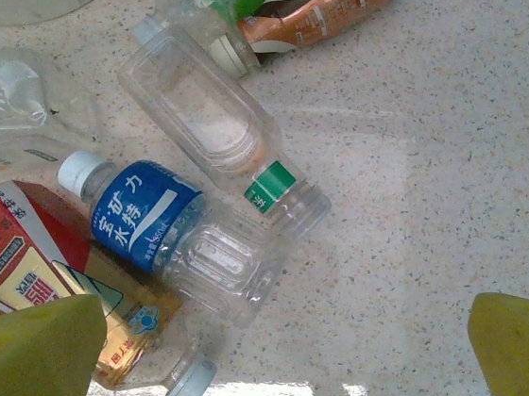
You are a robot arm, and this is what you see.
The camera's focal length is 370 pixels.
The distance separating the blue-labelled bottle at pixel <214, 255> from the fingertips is 0.130 metres.
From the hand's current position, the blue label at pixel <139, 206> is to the left.
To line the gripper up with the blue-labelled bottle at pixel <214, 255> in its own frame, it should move 0.040 metres left and 0.066 metres down.
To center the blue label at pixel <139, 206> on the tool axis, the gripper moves 0.085 metres left and 0.041 metres down.
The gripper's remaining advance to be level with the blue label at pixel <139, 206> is 0.119 metres.
